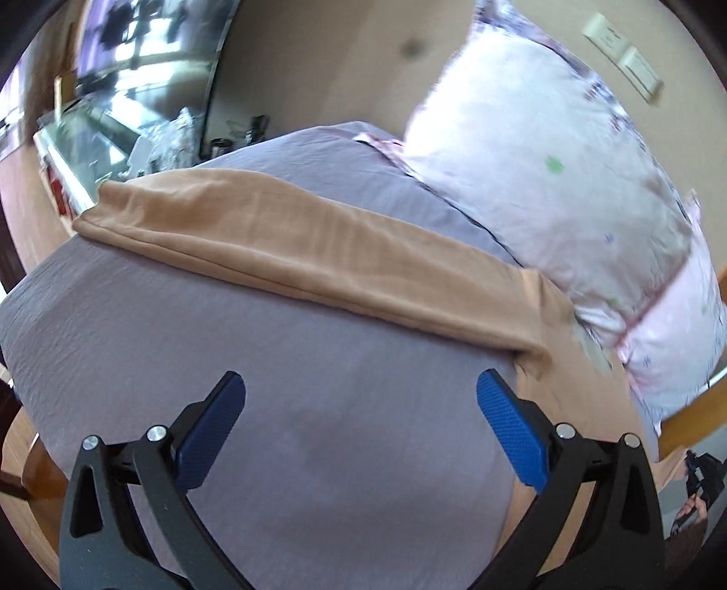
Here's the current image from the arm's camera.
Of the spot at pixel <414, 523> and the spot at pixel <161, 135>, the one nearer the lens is the spot at pixel <414, 523>.
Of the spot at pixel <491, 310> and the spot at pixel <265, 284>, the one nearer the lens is the spot at pixel <265, 284>.
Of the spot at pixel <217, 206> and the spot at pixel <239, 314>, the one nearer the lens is the spot at pixel <239, 314>.
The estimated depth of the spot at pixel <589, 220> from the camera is 0.28 m.
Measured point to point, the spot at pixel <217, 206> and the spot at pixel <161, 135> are 0.50 m apart.
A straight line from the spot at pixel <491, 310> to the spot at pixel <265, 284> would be 0.21 m long.
